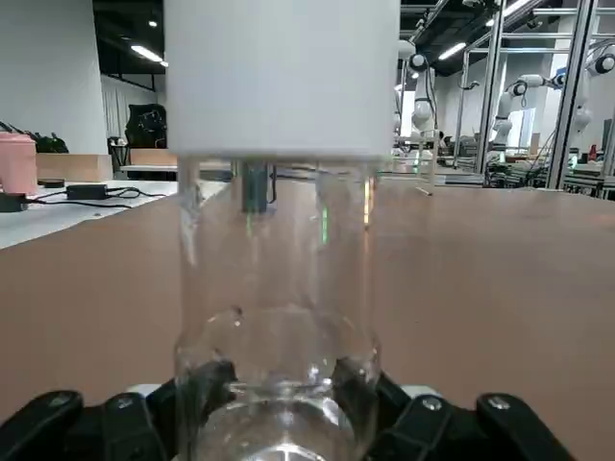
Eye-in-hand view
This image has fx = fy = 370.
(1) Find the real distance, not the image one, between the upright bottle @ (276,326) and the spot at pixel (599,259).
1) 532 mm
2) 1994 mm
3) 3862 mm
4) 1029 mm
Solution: 1
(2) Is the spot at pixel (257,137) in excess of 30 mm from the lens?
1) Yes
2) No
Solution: 1
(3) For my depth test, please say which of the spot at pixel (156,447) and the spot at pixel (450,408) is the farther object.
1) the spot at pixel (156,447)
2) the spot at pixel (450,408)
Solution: 2
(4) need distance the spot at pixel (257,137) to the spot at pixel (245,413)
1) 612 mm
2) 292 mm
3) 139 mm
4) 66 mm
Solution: 4
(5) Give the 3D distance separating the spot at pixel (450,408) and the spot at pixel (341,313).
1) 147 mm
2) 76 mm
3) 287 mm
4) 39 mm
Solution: 4
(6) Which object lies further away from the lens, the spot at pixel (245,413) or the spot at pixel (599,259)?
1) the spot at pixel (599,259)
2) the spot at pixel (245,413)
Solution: 1
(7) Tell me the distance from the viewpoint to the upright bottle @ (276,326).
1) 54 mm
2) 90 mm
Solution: 2
